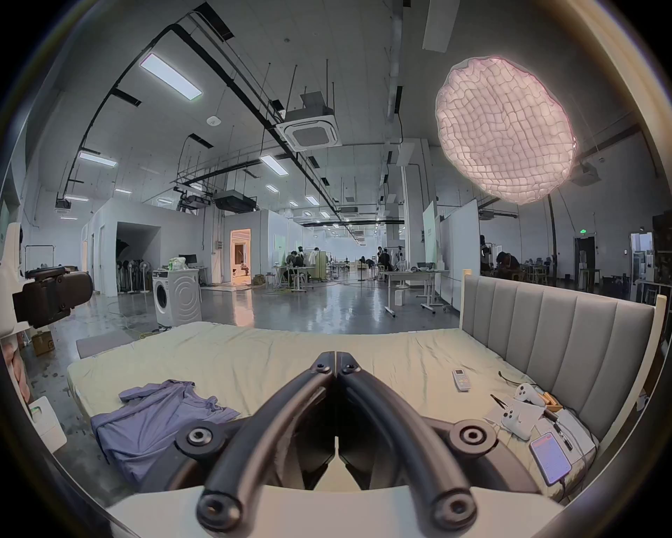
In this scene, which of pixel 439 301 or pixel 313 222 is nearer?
pixel 439 301

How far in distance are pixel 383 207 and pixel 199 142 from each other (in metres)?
7.277

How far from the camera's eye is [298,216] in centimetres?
781.0

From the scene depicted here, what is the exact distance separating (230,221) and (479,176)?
27.295 feet

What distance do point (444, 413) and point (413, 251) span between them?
18.733ft

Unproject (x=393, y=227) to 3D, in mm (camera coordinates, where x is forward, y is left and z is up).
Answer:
(7253, -2167, 1581)

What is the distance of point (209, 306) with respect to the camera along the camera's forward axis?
12.451 ft

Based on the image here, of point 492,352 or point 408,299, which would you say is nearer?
point 492,352

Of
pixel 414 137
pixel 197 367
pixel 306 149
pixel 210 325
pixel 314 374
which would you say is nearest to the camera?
pixel 314 374

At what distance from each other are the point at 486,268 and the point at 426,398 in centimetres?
399.7

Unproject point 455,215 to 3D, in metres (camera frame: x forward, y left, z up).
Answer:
(3.030, -2.117, 0.940)

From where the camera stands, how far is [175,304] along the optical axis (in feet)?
7.045

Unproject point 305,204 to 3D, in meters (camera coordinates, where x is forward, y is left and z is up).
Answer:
(7.796, 1.248, 2.647)

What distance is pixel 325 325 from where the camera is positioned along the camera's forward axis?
2.869 metres

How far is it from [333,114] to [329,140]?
1.948 ft

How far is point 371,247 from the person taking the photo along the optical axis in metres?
7.412

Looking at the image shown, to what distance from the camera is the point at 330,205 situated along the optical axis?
7.720 m

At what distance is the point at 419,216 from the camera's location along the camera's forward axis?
5694 mm

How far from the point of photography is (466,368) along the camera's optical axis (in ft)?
2.086

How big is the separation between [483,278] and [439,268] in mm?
2864

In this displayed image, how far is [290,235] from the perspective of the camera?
7.693m

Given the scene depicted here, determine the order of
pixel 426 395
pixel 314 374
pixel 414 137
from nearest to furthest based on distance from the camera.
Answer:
pixel 314 374 < pixel 426 395 < pixel 414 137

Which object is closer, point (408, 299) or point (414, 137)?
point (408, 299)
